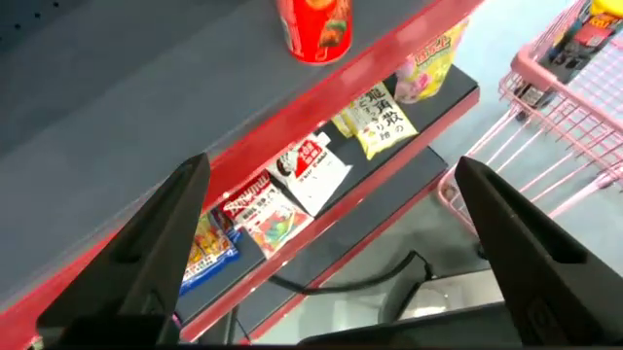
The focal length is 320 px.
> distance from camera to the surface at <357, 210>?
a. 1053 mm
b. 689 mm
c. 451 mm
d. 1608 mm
a
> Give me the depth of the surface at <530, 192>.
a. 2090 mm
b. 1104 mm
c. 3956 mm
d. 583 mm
b
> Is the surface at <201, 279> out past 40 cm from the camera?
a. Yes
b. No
a
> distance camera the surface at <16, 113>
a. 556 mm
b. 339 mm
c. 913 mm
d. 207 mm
b
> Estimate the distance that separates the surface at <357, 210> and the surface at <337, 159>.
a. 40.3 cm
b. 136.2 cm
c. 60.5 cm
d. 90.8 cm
a
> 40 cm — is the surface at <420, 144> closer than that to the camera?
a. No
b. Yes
a
